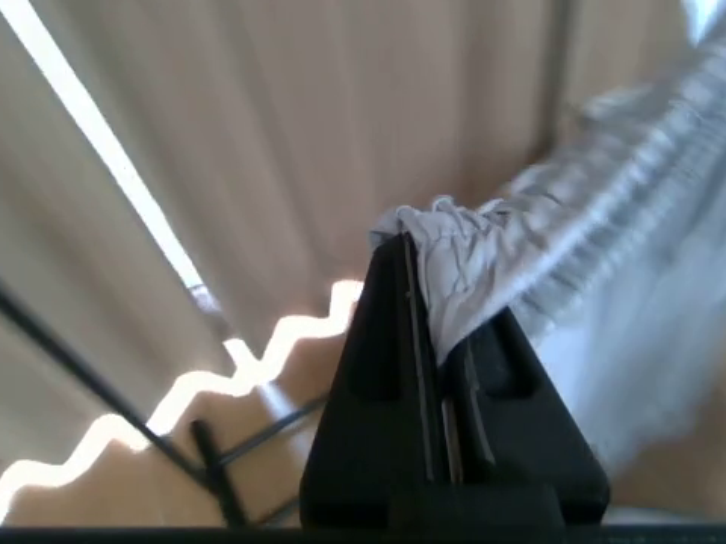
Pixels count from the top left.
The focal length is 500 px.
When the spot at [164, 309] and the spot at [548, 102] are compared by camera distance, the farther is the spot at [548, 102].
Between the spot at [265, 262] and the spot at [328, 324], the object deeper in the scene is the spot at [328, 324].
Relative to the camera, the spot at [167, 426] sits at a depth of 111.2 centimeters.
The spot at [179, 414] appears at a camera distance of 112.0 centimeters.
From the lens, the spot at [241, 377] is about 114.8 centimeters away.
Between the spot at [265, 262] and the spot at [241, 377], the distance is 31.2 centimeters.
